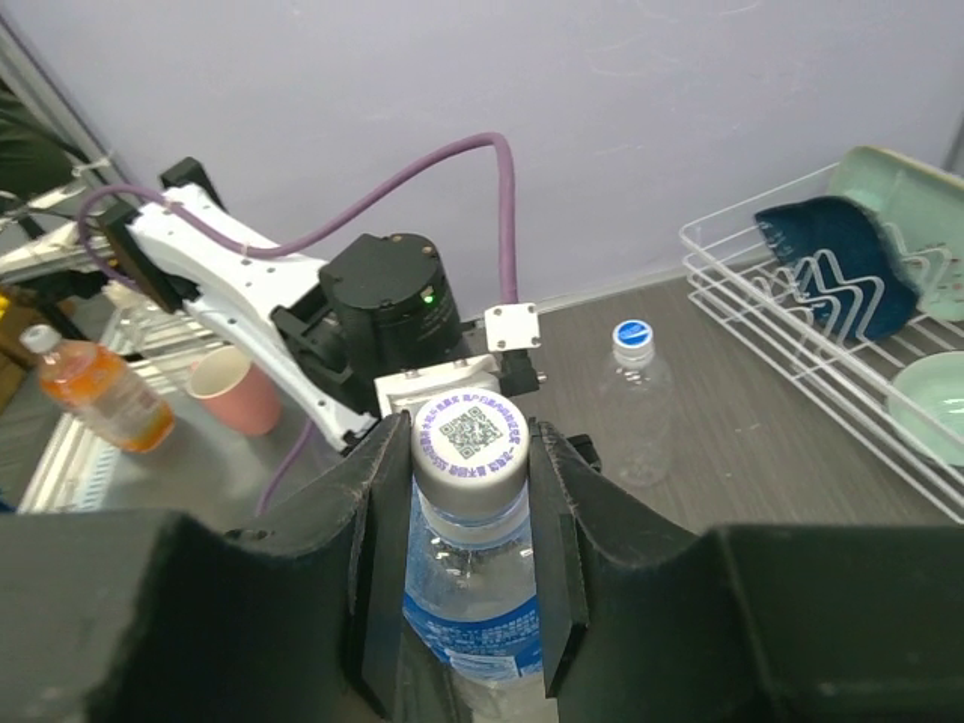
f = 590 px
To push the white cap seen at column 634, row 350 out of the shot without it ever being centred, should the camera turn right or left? Left
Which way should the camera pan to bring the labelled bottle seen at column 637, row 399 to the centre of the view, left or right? Right
